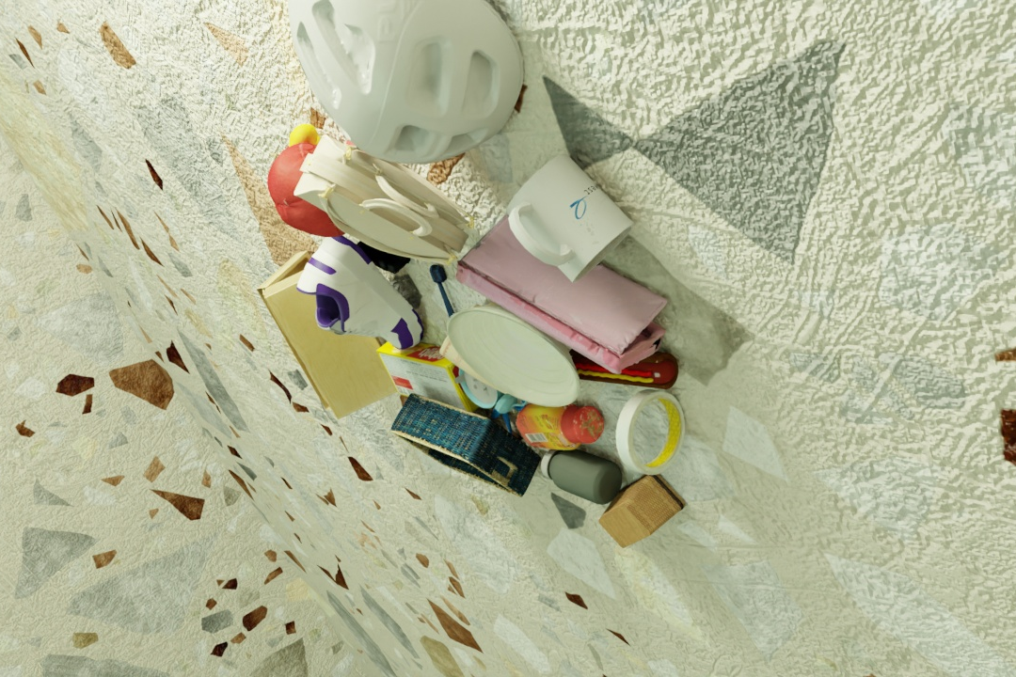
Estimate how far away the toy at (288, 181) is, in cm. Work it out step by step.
Opposite edges: (298, 125), (324, 237)
Actual size ≈ 15.0 cm
Size in pixels = √((324 - 298)² + (237 - 125)²) = 115 px
Focal length ≈ 860 px
Depth = focal length × actual size / size in pixels = 860 × 15.0 / 115 = 112.2 cm
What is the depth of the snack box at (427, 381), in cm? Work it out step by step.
Opposite edges: (377, 349), (477, 408)
Actual size ≈ 18.0 cm
Size in pixels = √((477 - 377)² + (408 - 349)²) = 116 px
Depth = focal length × actual size / size in pixels = 860 × 18.0 / 116 = 133.4 cm
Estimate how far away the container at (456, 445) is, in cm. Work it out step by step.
Opposite edges: (398, 411), (536, 469)
Actual size ≈ 22.5 cm
Size in pixels = √((536 - 398)² + (469 - 411)²) = 150 px
Depth = focal length × actual size / size in pixels = 860 × 22.5 / 150 = 129.0 cm
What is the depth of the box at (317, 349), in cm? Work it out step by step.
Opposite edges: (284, 263), (368, 405)
Actual size ≈ 27.3 cm
Size in pixels = √((368 - 284)² + (405 - 263)²) = 165 px
Depth = focal length × actual size / size in pixels = 860 × 27.3 / 165 = 142.3 cm
